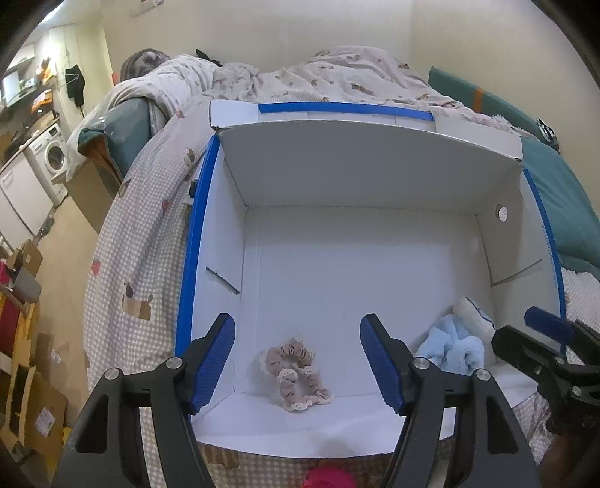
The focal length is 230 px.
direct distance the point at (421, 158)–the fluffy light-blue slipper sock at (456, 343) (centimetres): 17.6
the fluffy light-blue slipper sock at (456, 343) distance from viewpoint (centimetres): 16.2
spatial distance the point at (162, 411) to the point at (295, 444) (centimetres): 8.6
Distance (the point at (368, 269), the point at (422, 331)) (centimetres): 9.2
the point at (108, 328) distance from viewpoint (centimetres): 21.1
